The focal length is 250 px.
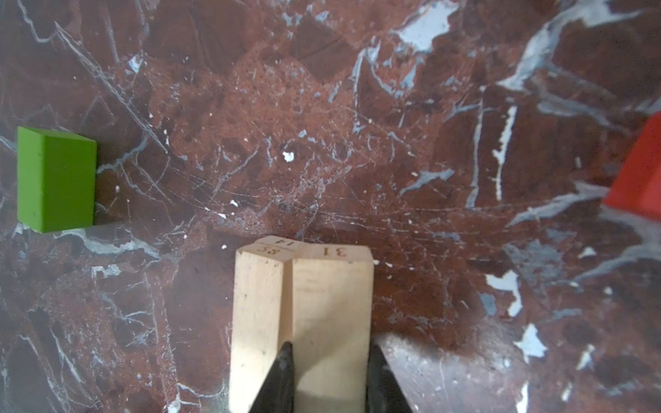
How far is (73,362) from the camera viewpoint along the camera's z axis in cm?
21.7

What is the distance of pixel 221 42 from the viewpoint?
0.137m

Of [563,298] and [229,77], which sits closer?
[563,298]

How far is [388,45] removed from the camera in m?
0.108

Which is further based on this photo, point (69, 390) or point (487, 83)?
point (69, 390)

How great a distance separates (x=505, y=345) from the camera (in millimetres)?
103

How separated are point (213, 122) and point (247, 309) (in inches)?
3.86

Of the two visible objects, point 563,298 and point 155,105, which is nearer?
point 563,298

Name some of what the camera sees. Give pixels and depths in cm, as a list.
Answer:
- smooth pale wood bar [330, 313]: 7.8 cm

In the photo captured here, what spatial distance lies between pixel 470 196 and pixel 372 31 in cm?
7.7

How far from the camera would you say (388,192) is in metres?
0.113

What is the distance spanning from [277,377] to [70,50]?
0.838 feet

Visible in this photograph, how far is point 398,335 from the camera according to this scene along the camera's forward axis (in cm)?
11.7

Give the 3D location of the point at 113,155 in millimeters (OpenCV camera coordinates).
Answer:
(-152, -34, 175)

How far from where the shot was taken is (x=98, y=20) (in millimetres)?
168

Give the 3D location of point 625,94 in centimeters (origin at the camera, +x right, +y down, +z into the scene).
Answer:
(9.7, -3.4, 8.5)

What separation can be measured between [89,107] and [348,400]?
0.789 feet

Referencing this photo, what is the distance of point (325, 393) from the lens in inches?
3.16
